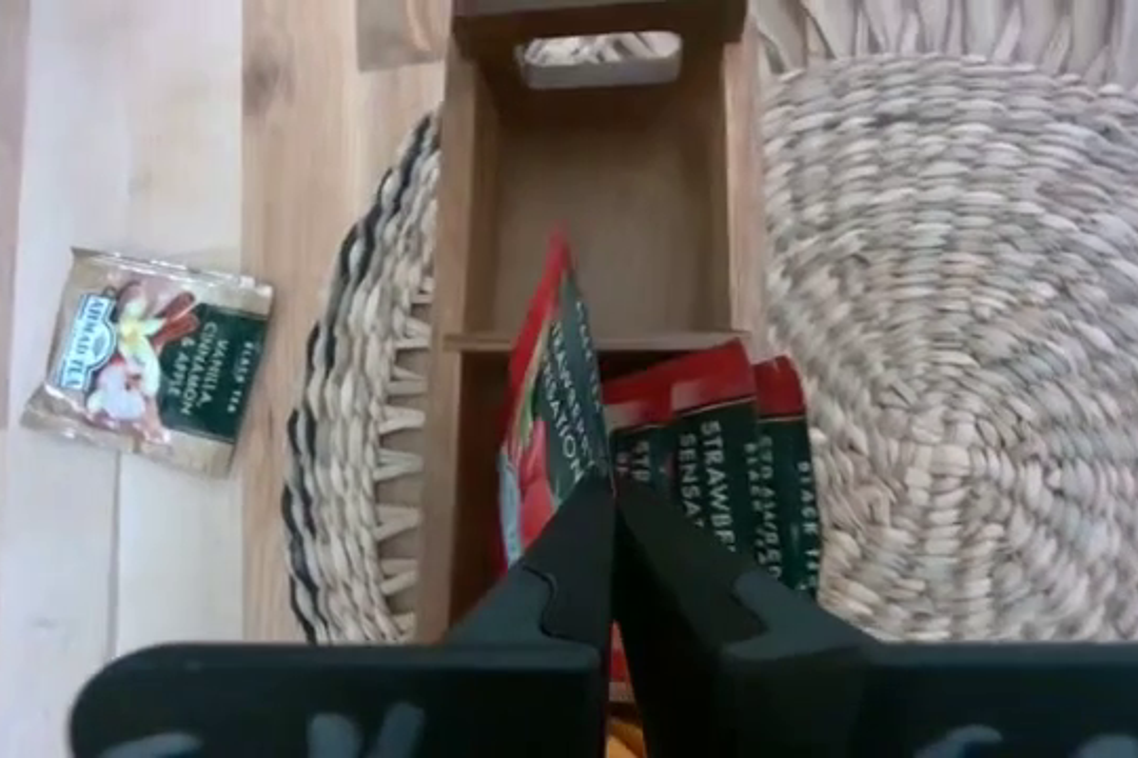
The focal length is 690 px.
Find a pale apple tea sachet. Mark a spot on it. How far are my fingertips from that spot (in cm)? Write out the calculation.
Where the fingertips would meet: pixel (609, 499), depth ≈ 10.9 cm
Pale apple tea sachet: pixel (159, 329), depth ≈ 22.6 cm
Forward = object depth - fingertip depth = 22.6 - 10.9 = 11.7 cm
Right of the fingertips ≈ -13.8 cm
Down from the fingertips ≈ -3.6 cm
Distance = √(forward² + right² + down²) = √(11.7² + (-13.8)² + (-3.6)²) = 18.4 cm
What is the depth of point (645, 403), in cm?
14.8
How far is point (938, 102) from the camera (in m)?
0.207
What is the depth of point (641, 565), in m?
0.082
